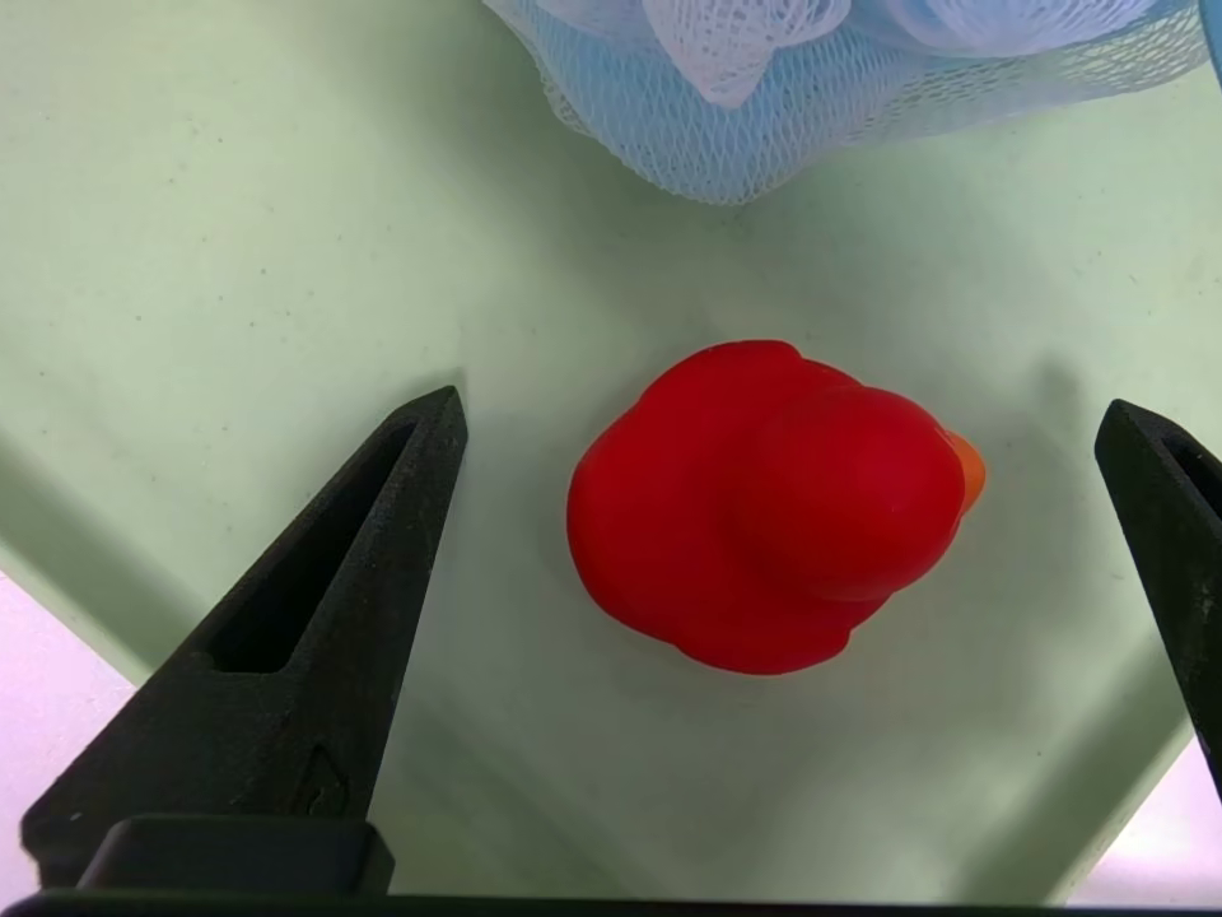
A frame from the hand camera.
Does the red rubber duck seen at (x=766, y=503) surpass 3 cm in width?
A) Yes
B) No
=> A) Yes
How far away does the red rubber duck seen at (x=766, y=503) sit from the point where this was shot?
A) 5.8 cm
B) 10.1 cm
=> B) 10.1 cm
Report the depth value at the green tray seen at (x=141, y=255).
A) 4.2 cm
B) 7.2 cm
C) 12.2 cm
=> C) 12.2 cm
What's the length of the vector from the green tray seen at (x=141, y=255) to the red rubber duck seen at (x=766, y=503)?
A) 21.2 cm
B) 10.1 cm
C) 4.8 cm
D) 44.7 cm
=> B) 10.1 cm
